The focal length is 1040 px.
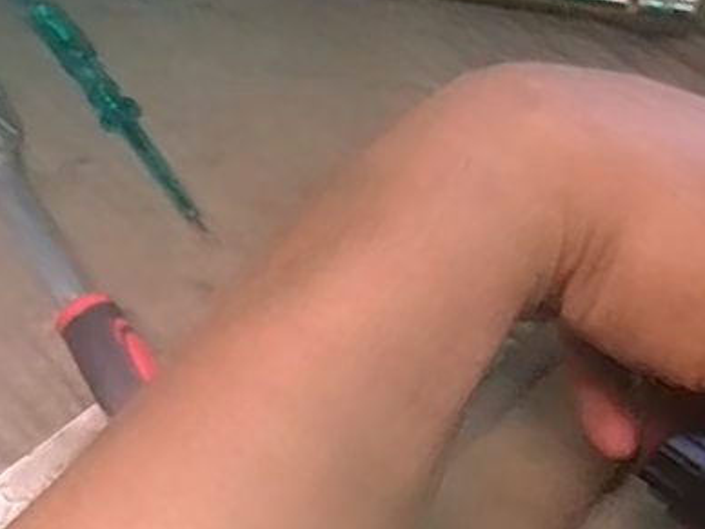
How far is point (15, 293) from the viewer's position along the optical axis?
15.67 inches

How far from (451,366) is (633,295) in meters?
0.04

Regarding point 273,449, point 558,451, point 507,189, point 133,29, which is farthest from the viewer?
point 133,29

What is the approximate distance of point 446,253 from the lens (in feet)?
0.65

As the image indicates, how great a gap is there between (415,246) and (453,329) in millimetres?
18

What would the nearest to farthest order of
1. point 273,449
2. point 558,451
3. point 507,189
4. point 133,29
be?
1. point 273,449
2. point 507,189
3. point 558,451
4. point 133,29

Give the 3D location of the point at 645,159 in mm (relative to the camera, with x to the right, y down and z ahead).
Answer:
(58, -21, 211)

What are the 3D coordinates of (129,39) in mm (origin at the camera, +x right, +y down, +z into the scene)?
(-100, -101, 461)

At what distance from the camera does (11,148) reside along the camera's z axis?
16.39 inches

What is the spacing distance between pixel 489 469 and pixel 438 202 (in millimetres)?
209

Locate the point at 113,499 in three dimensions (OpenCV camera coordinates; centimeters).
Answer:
(-4.2, 4.1, 17.9)

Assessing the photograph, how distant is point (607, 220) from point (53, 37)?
31.2 cm

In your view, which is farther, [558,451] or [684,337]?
[558,451]

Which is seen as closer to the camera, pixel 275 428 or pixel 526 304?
pixel 275 428

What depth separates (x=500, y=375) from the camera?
392 millimetres

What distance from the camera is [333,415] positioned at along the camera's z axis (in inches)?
7.27

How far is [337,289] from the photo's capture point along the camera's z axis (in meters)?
0.19

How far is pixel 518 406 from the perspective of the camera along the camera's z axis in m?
0.39

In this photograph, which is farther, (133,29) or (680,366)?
(133,29)

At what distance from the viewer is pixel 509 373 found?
39.3 cm

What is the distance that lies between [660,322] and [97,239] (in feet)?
0.86

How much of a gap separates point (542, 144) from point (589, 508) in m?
0.22

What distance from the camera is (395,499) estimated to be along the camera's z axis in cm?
19.4
